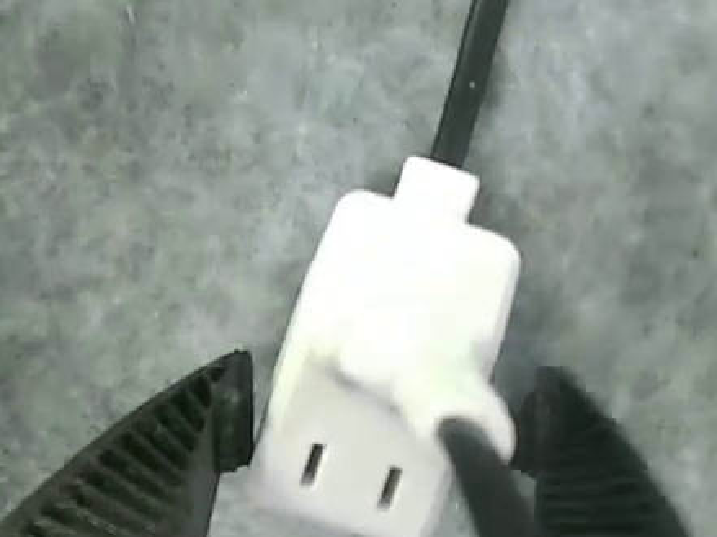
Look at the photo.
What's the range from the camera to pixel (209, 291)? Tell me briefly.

The camera sees pixel (209, 291) at a depth of 127 mm.

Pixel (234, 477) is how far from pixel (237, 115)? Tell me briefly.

Pixel (234, 477) lies at a distance from pixel (237, 115) of about 64 mm.

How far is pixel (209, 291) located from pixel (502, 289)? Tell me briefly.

The straight-line distance between pixel (209, 291) and pixel (502, 289) is 51 mm.

